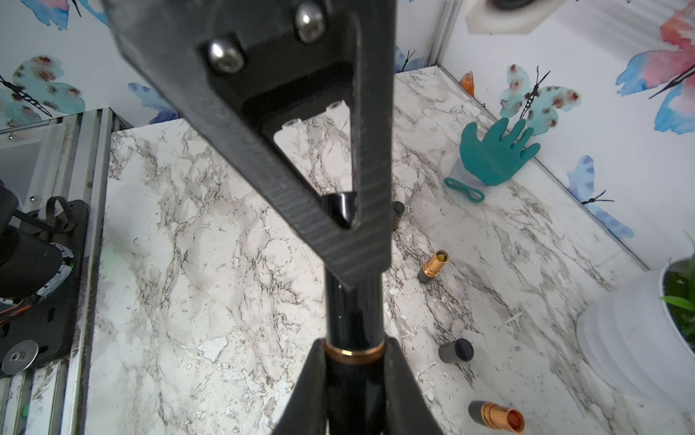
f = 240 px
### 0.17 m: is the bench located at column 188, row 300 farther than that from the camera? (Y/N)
Y

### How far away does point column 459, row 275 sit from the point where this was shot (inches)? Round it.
13 in or so.

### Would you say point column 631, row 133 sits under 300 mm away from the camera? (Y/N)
N

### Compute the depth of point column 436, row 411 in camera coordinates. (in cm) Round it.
Maybe 26 cm.

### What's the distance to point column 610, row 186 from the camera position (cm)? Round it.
About 40 cm.

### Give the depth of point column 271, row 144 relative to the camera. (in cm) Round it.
Close to 6 cm.

